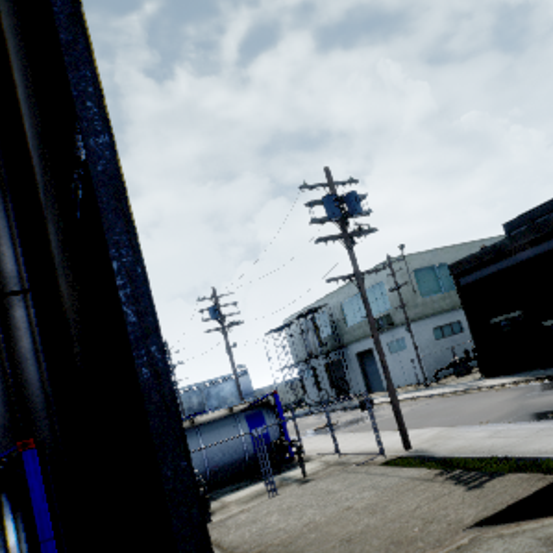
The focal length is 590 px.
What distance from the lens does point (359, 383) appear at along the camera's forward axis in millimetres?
54297

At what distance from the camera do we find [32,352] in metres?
13.6

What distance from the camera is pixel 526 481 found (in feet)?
30.7

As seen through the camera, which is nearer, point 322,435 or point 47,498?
point 47,498

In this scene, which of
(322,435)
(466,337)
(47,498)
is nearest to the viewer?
(47,498)

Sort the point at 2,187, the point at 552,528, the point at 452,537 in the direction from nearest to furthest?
the point at 552,528 → the point at 452,537 → the point at 2,187

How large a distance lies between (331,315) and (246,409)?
29.8 meters

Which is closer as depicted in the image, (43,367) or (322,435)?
(43,367)

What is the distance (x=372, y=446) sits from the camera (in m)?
22.1

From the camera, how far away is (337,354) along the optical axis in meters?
57.5

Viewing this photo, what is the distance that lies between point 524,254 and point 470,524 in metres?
21.3

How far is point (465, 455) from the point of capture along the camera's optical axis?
599 inches

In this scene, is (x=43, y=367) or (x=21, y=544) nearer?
(x=21, y=544)

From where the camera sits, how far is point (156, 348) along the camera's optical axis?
4.41 meters

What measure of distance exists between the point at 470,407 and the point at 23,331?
18.7 meters

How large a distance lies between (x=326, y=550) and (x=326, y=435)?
2186 centimetres

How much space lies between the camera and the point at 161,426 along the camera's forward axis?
4287mm

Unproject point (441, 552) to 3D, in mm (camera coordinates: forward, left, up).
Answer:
(7686, -2240, -3676)

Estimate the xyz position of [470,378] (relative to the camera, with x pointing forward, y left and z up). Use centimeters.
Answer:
(3722, -1292, -672)

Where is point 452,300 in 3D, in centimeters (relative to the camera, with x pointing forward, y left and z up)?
(4568, -1434, -199)

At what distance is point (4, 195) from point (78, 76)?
9.57 metres

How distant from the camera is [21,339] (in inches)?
531

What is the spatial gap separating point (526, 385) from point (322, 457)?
34.5 ft
